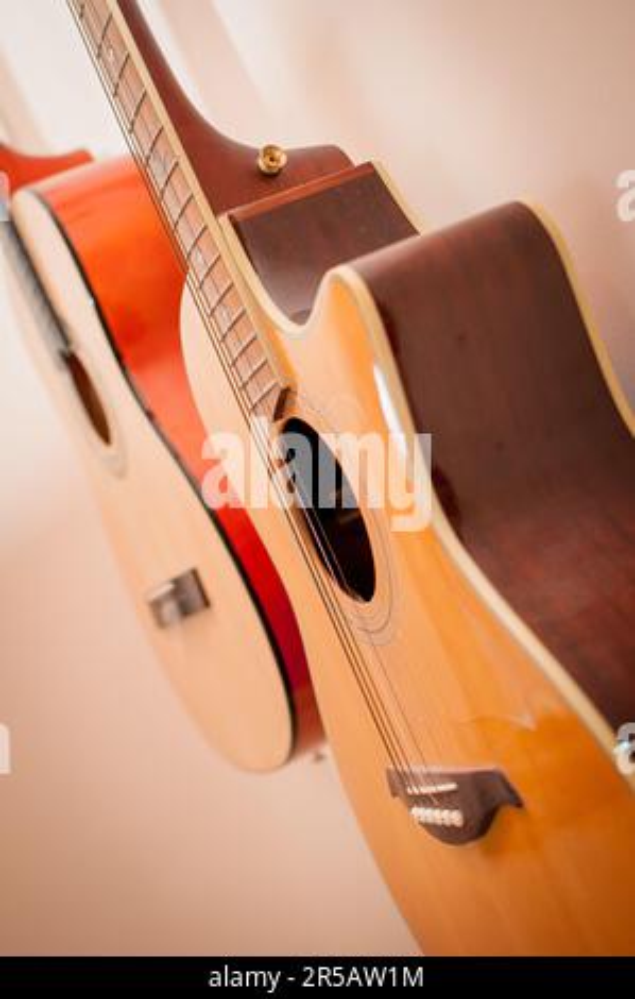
### wondering how long the sound hole @ (330, 511) is
Use a full sentence.
From one end to the other, the sound hole @ (330, 511) is roughly 102 millimeters.

### What is the distance between the guitar bridge @ (453, 800) and the sound hole @ (330, 511), measured point to point? Use a full sentence.
The 3D distance between the guitar bridge @ (453, 800) and the sound hole @ (330, 511) comes to 169 millimeters.

